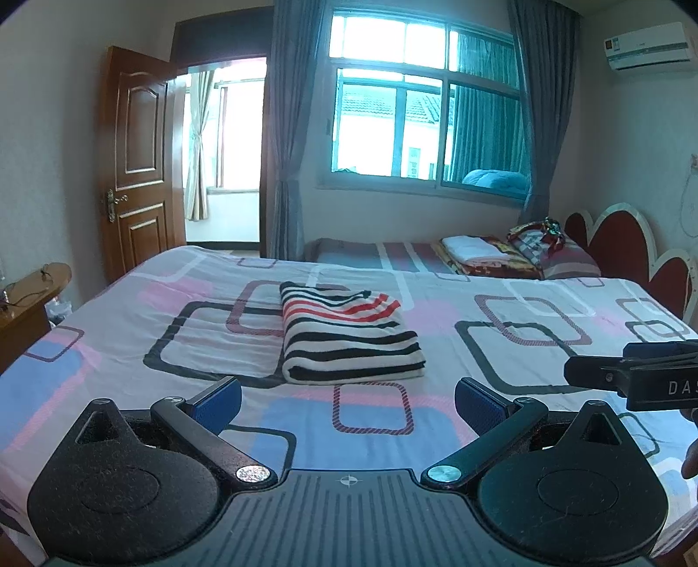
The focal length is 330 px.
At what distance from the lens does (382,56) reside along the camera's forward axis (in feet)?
6.026

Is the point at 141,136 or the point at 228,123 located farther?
the point at 228,123

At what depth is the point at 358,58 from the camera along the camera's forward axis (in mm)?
1824

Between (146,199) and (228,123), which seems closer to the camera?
(146,199)

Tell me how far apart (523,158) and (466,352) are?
8.077 feet

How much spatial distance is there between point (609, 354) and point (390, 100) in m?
2.189

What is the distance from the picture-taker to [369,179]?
2.198 m

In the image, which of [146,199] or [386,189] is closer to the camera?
[146,199]

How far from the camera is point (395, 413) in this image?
0.414 metres

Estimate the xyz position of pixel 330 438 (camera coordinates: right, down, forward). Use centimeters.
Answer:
(-2.6, 16.5, 37.1)

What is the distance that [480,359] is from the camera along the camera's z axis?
54.5 cm

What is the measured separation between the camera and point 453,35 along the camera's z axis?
1.744m

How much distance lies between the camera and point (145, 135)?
160.0 cm

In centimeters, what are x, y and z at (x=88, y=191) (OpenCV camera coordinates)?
(-148.1, -62.4, 129.6)

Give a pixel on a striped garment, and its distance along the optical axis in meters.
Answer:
(349, 334), 0.499 meters

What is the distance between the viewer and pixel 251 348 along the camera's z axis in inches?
20.83

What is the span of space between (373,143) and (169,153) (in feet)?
4.971

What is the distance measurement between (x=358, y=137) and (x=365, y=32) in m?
0.865

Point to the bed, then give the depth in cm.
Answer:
(436, 436), 37.9 cm
